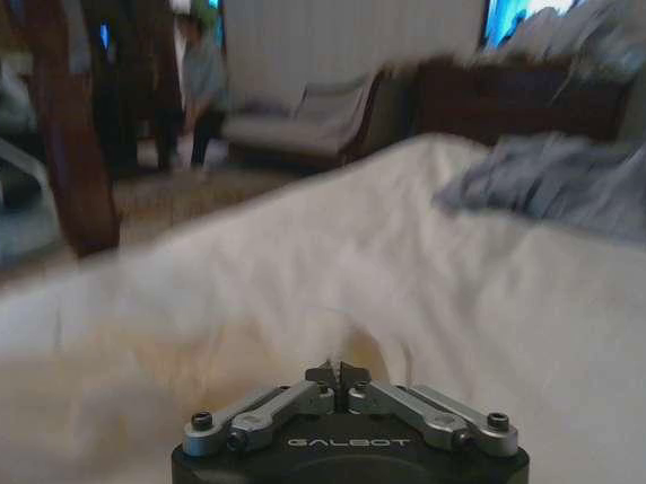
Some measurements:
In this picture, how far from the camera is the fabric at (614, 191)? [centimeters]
79.7 cm
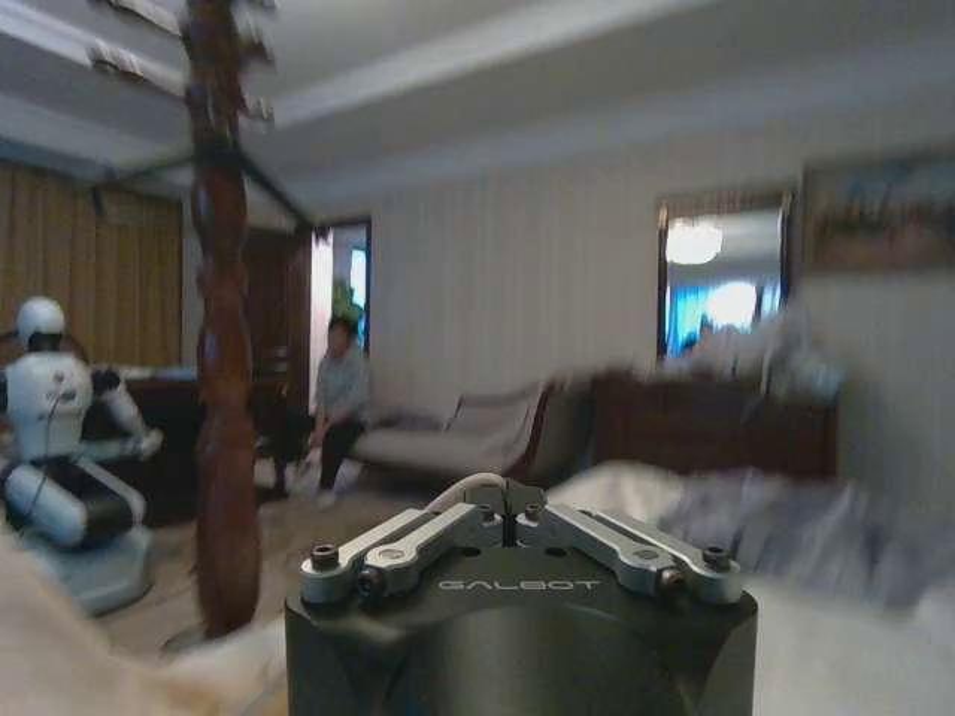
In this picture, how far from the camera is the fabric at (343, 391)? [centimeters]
395.8 cm
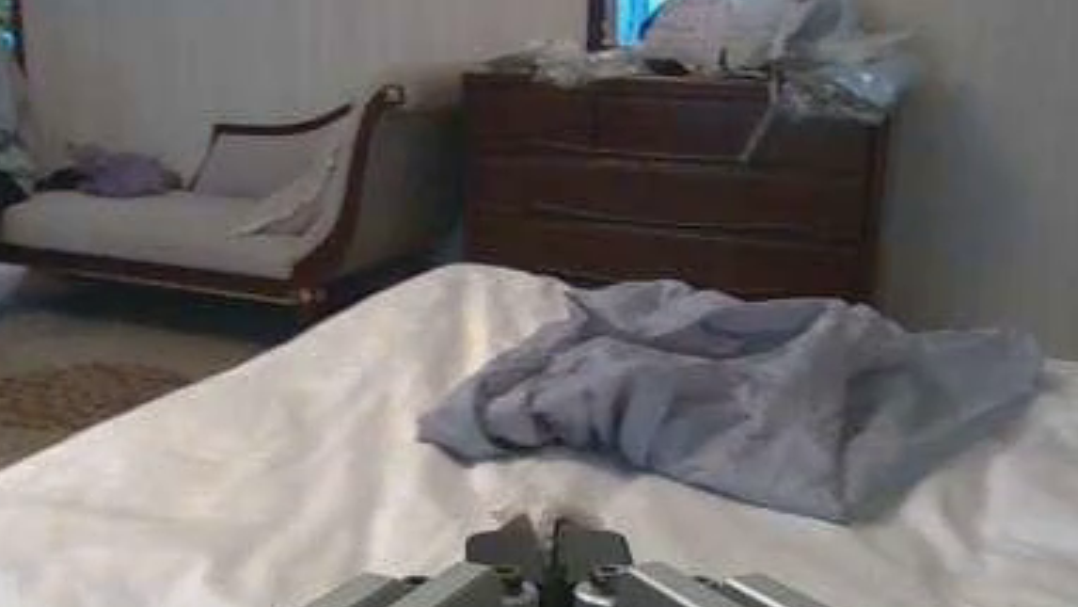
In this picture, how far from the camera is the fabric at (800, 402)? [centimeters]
98.5 cm
